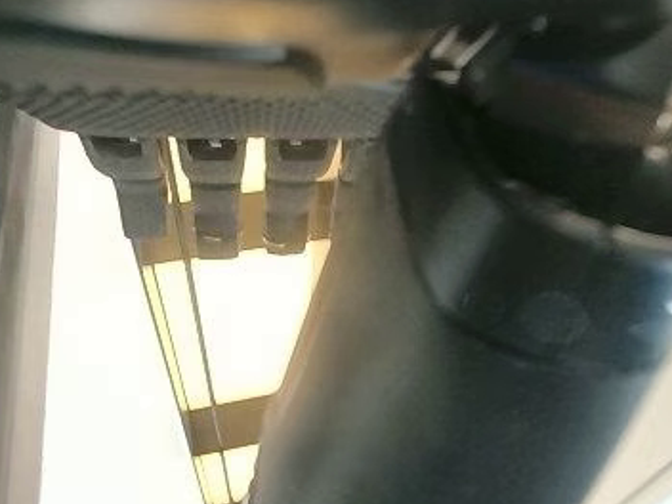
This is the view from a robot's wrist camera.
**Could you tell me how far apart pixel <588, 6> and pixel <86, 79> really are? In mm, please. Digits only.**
48

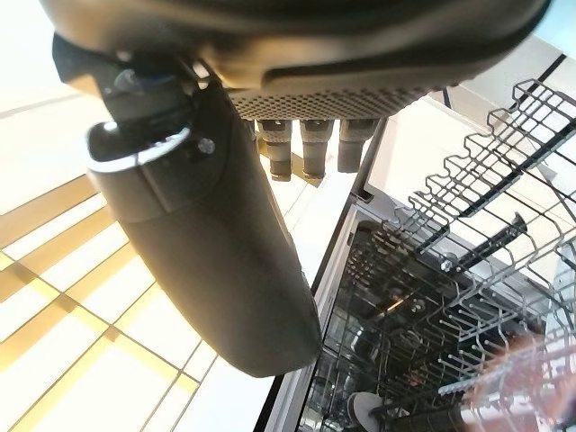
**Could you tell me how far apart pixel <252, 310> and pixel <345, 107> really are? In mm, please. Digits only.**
61

